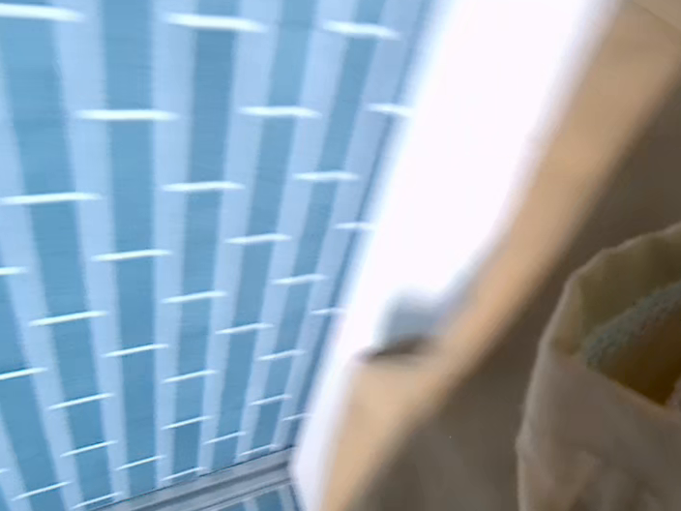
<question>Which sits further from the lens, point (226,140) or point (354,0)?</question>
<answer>That's point (226,140).</answer>
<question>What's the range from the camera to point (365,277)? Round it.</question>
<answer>Roughly 58 cm.</answer>
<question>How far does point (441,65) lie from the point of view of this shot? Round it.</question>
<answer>Around 41 cm.</answer>
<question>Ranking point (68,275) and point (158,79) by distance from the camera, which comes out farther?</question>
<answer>That would be point (68,275).</answer>
